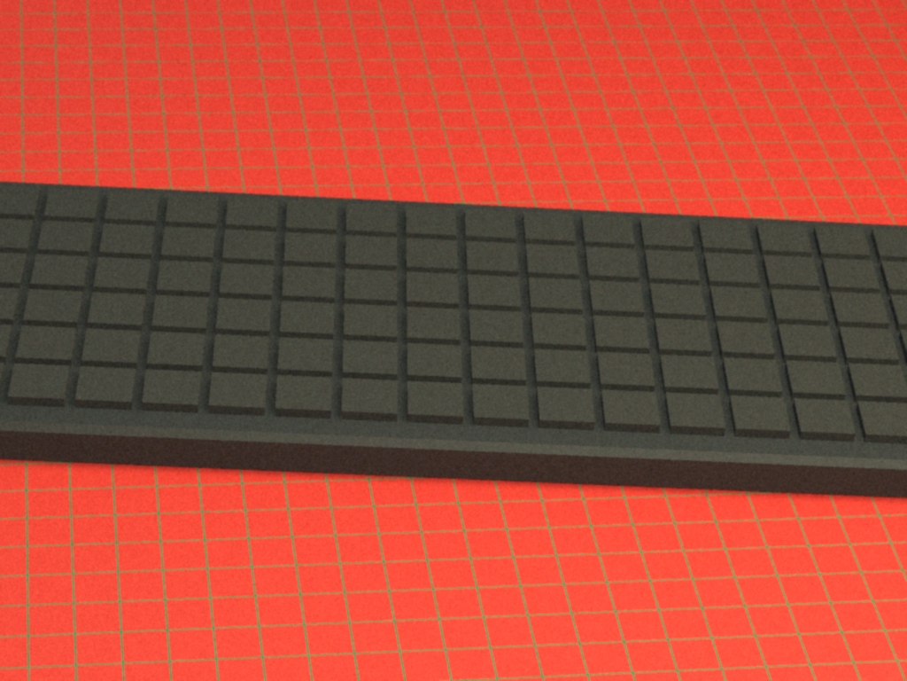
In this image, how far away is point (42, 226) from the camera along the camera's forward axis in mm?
808

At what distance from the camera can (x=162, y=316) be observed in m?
0.773

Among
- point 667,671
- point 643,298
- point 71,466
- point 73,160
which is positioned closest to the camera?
point 667,671

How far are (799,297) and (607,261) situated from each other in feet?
0.200

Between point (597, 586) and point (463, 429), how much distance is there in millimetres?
64

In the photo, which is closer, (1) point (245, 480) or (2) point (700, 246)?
(1) point (245, 480)

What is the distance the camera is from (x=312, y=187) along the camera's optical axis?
0.869m

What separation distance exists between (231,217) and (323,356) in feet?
0.259

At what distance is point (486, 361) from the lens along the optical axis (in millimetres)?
766

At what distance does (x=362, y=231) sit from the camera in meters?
0.819

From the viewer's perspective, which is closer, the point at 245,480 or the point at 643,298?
the point at 245,480

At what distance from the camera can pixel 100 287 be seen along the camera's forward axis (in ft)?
2.571

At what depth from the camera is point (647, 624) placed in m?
0.701

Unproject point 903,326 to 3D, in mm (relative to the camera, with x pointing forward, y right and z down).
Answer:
(798, 139, -4)

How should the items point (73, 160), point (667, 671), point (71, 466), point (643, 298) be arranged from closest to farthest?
point (667, 671) → point (71, 466) → point (643, 298) → point (73, 160)

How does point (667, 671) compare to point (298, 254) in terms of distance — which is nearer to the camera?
point (667, 671)

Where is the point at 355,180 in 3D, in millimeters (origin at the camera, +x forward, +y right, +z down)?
(875, -33, -54)

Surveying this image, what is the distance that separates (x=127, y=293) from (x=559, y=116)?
7.97 inches

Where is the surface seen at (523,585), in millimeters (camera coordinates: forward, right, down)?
(711, 19, 67)

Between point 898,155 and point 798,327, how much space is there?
146 mm

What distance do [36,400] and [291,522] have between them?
0.082 metres

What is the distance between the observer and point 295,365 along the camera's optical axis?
2.485 ft

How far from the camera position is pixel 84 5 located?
961 mm
